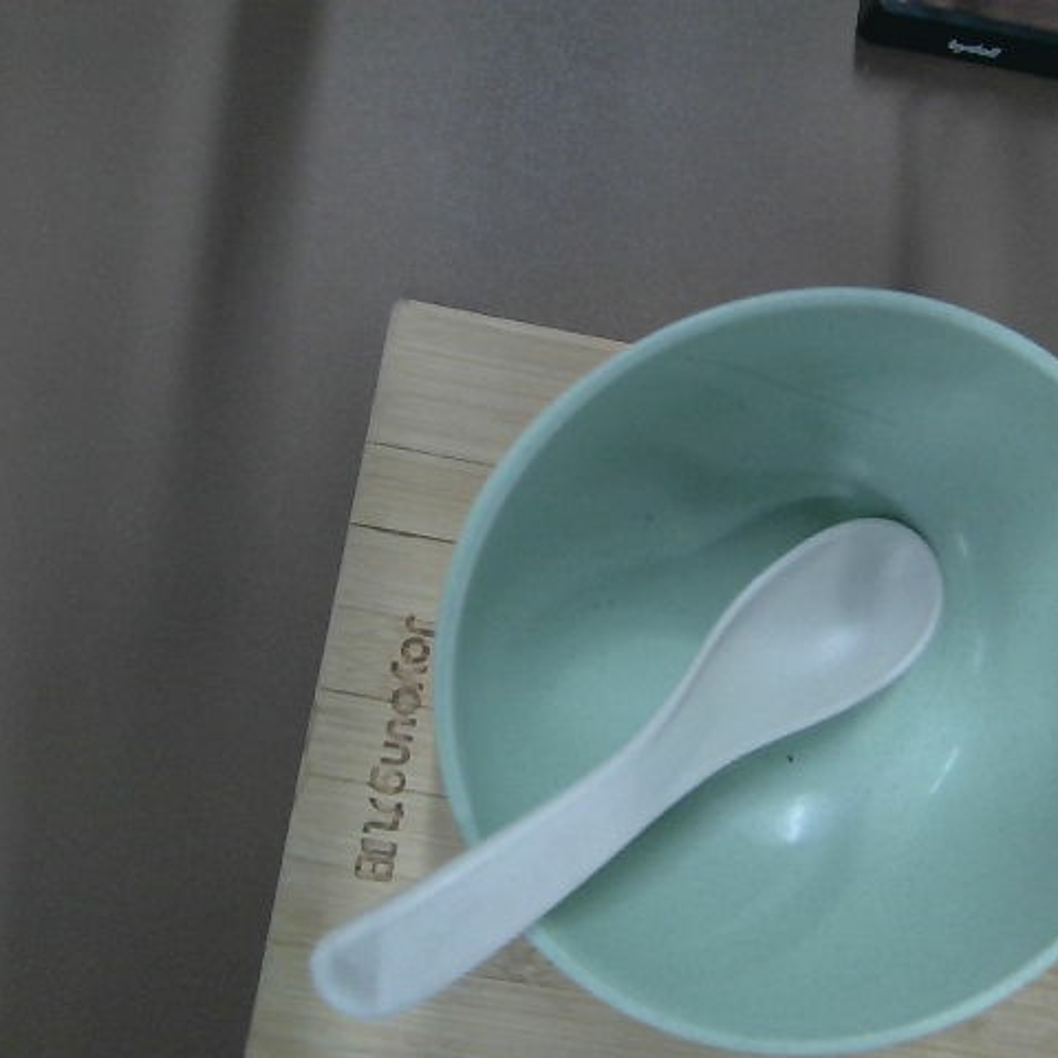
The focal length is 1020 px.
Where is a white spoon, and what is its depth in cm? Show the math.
Position in the image: (691, 748)
Edges: (327, 1002), (930, 549)
Span in pixels = √((930 - 327)² + (1002 - 549)²) = 754 px
Actual span ≈ 14.7 cm
Depth = focal length · actual span / span in pixels = 1020 · 14.7 / 754 = 19.9 cm
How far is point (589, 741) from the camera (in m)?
0.211
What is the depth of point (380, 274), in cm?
29.3
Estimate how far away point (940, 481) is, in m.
0.207
